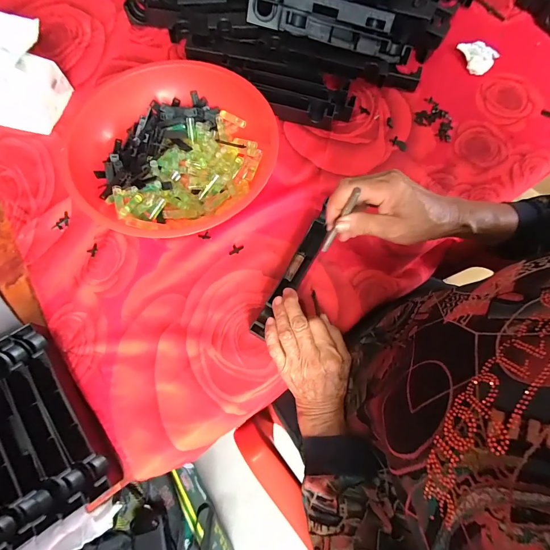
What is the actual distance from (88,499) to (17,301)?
24.5cm

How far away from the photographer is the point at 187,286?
403 millimetres

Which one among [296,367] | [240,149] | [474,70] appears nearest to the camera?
[296,367]

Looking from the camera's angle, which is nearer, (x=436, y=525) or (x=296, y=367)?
(x=436, y=525)

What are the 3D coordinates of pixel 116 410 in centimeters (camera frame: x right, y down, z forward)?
(-17.4, 14.9, 35.5)

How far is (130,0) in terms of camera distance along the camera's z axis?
0.54 meters

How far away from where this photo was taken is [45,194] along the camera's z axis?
0.45 metres

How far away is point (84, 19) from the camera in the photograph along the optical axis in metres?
0.55

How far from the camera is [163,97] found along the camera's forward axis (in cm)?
45.2

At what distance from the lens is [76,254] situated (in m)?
0.42

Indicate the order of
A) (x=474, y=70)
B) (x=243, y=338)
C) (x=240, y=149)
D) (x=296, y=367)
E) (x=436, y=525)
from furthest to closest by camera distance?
(x=474, y=70) → (x=240, y=149) → (x=243, y=338) → (x=296, y=367) → (x=436, y=525)

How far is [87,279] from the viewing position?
401mm

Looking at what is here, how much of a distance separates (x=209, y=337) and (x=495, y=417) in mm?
284

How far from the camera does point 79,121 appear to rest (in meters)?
0.40

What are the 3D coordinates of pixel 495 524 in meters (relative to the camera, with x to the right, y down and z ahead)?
(0.109, 0.123, 0.160)

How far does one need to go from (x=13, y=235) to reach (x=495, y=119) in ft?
2.37

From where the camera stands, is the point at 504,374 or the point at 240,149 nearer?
the point at 504,374

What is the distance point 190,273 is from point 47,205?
0.23 metres

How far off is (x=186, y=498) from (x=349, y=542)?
0.56 metres

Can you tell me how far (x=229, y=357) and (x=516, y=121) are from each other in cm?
56.7

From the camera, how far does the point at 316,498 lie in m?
0.32

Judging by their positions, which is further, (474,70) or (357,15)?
(474,70)

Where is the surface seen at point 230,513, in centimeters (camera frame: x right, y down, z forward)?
(-11.1, 59.2, 80.1)
